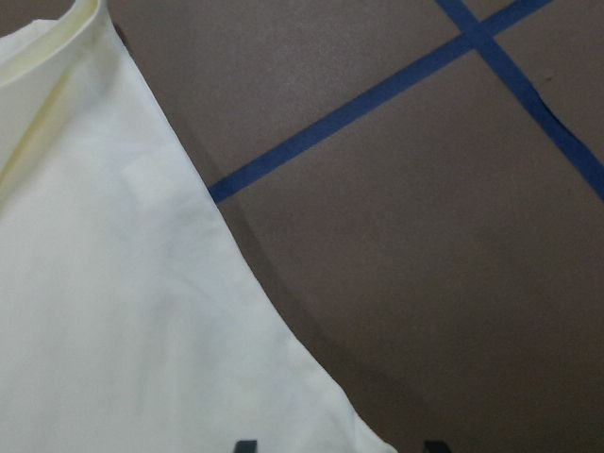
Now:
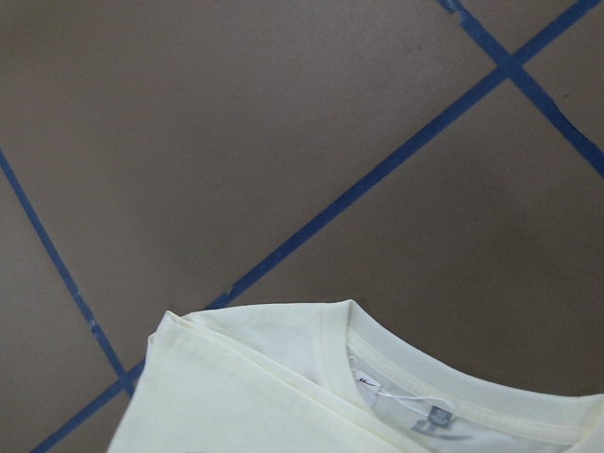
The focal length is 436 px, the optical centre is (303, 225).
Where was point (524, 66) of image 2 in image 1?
[495, 37]
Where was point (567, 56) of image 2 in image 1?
[551, 32]
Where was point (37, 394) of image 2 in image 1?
out of view
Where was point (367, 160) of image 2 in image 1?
[273, 133]
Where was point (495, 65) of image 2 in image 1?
[460, 32]
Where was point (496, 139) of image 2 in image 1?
[454, 124]
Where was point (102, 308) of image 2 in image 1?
out of view
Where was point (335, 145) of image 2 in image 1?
[232, 108]
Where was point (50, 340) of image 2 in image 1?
out of view
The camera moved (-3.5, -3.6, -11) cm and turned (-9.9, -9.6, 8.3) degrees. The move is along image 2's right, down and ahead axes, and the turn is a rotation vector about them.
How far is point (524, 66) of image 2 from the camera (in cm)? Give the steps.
Same point in image 1: (495, 37)
Lens distortion: small
Corrected for the turn = (495, 37) rotated by (9.9, 9.6, -8.3) degrees = (575, -124)
Shift in y = -124 - 66 = -190 px
Pixels from centre = -124 - 225 = -349 px
Depth = (focal length * move down - pixels from centre * move ahead) / shift = (436 * (-3.6) - (-349) * (-11)) / (-190) = (-1569.6 - 3839) / (-190) = -5408.6 / (-190) = 28.5 cm
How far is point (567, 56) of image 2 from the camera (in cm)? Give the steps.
Same point in image 1: (551, 32)
Lens distortion: small
Corrected for the turn = (551, 32) rotated by (9.9, 9.6, -8.3) degrees = (651, -150)
Shift in y = -150 - 56 = -206 px
Pixels from centre = -150 - 225 = -375 px
Depth = (focal length * move down - pixels from centre * move ahead) / shift = (436 * (-3.6) - (-375) * (-11)) / (-206) = (-1569.6 - 4125) / (-206) = -5694.6 / (-206) = 27.6 cm
